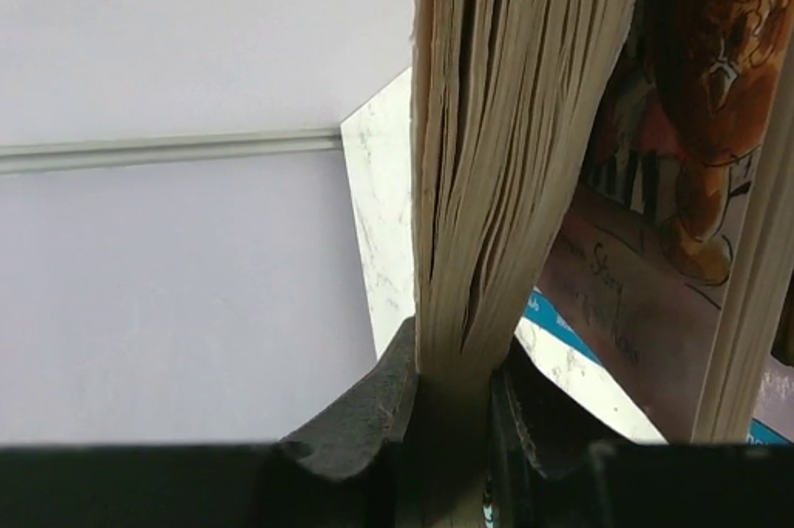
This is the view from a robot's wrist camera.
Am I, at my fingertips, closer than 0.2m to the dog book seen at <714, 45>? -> yep
